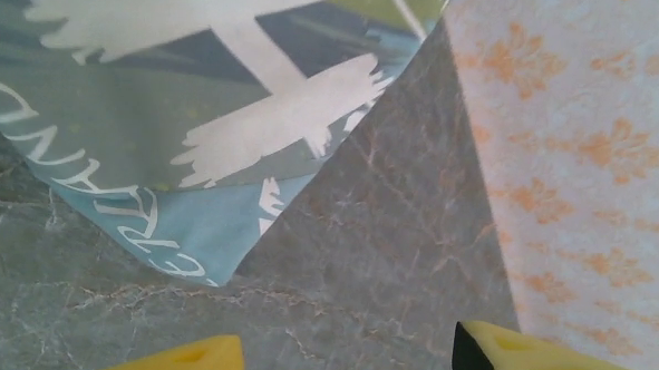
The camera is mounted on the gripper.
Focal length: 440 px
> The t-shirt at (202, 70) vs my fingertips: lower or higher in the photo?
The t-shirt at (202, 70) is higher in the photo.
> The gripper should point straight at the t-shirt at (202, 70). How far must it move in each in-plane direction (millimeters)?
Go 45 millimetres to the left and 45 millimetres up.
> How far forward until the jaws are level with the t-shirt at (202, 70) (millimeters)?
Approximately 65 millimetres.
